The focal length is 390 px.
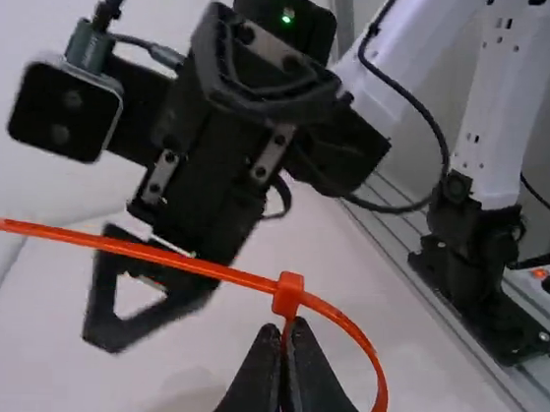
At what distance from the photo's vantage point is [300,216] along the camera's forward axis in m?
0.785

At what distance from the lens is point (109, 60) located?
188 mm

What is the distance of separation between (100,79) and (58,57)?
0.022 meters

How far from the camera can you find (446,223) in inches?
16.68

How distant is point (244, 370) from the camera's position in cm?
6.8

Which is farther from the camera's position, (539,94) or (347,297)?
(347,297)

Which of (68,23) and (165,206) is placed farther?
(68,23)

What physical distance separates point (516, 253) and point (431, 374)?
170 millimetres

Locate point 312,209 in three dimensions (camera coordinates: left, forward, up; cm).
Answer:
(-7.8, 80.2, -0.8)

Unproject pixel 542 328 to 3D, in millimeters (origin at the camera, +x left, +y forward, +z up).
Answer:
(-301, 425, -138)

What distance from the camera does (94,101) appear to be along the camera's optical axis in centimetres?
18.5

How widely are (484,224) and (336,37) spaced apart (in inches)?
23.23

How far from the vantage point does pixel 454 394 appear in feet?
1.385

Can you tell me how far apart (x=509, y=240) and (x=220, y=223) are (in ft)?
1.112

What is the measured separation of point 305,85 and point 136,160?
0.350 feet

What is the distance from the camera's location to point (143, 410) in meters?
0.436

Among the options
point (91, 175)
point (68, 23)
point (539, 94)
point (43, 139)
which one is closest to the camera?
point (43, 139)

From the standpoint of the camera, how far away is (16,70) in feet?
2.440

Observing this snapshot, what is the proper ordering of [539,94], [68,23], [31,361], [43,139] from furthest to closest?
[68,23] → [31,361] → [539,94] → [43,139]

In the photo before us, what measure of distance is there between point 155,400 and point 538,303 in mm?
479

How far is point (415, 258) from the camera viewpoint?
556 mm

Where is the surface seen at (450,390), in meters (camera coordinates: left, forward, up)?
(-0.197, 0.427, -0.208)

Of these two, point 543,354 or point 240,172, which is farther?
point 543,354
